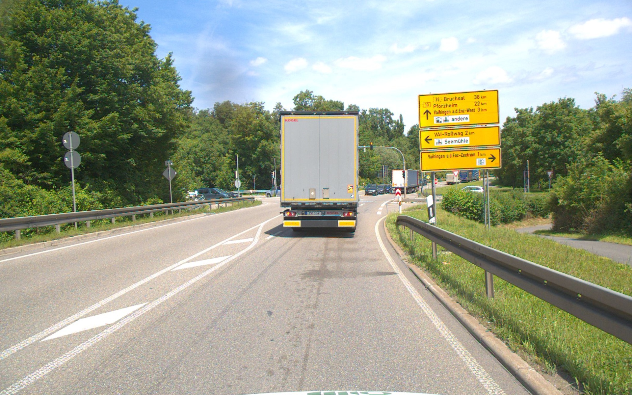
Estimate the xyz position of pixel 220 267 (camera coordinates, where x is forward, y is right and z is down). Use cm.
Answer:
(1077, -204, 141)

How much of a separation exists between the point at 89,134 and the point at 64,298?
16.1m

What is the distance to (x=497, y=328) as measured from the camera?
5.62 m

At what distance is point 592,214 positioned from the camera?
87.4ft

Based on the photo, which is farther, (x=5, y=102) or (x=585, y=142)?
(x=585, y=142)

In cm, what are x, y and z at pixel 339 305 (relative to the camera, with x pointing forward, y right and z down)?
(708, 24, 142)

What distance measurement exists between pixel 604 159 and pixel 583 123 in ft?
180

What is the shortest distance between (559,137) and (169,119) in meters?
62.3

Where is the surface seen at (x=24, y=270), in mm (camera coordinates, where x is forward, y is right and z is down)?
(10205, -5697, 1389)

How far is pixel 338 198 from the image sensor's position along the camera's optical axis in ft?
55.5

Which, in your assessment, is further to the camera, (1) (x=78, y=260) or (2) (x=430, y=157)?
(2) (x=430, y=157)

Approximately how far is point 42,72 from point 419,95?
47.3 feet

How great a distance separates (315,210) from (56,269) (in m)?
11.4

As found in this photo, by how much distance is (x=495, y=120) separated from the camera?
20.1 m

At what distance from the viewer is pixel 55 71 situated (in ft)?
67.8

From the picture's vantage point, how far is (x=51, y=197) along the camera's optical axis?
2008cm

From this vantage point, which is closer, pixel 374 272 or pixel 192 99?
pixel 374 272

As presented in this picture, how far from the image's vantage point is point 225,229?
20.5 meters

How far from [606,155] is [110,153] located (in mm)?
25991

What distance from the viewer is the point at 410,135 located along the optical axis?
67.4 ft

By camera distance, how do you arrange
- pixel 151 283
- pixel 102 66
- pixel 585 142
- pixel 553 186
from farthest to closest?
pixel 553 186, pixel 585 142, pixel 102 66, pixel 151 283

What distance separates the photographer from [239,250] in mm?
13706

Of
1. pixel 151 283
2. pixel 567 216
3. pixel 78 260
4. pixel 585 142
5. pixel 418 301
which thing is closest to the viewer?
pixel 418 301
